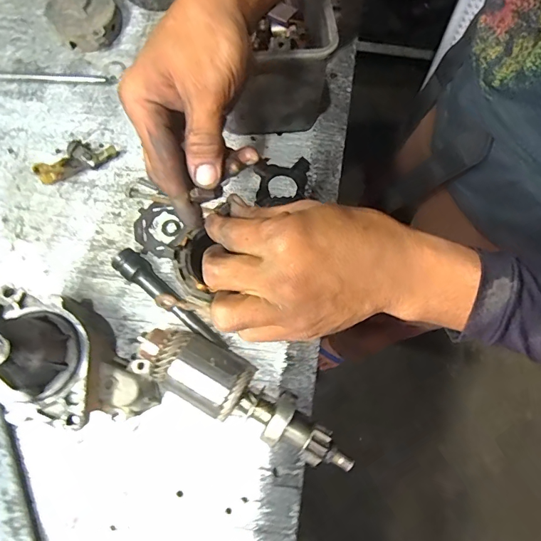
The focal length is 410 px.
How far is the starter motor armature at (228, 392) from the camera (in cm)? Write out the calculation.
Edge pixels: (139, 341), (352, 460)
True size ≈ 19.7 cm
Size in the image = √((352 - 139)² + (460 - 341)²) = 244 px
Distance from the camera = focal length × true size / size in the image = 410 × 19.7 / 244 = 33.1 cm
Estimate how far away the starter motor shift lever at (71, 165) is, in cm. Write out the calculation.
Edge pixels: (34, 174), (114, 145)
True size ≈ 8.1 cm
Size in the image = √((114 - 34)² + (174 - 145)²) = 85 px
Distance from the camera = focal length × true size / size in the image = 410 × 8.1 / 85 = 39.1 cm
